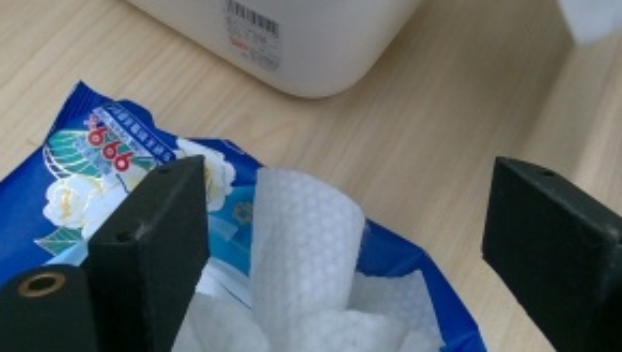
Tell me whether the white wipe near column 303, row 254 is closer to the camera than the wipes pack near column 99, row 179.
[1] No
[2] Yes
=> 2
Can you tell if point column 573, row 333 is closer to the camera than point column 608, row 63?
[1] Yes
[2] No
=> 1
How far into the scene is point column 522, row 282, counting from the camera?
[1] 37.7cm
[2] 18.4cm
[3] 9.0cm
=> 3
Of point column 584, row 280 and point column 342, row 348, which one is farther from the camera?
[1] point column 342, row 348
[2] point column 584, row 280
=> 1
